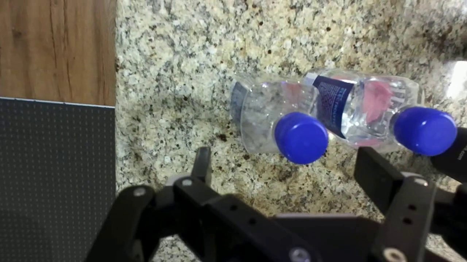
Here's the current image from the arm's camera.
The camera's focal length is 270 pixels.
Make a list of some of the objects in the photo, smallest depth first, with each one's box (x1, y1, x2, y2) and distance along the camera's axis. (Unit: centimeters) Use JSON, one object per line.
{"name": "clear bottle blue cap", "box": [274, 112, 328, 164], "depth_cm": 16.1}
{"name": "clear bottle blue cap", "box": [394, 107, 457, 156], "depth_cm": 16.7}
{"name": "dark gray mat", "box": [0, 98, 115, 262], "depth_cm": 120.8}

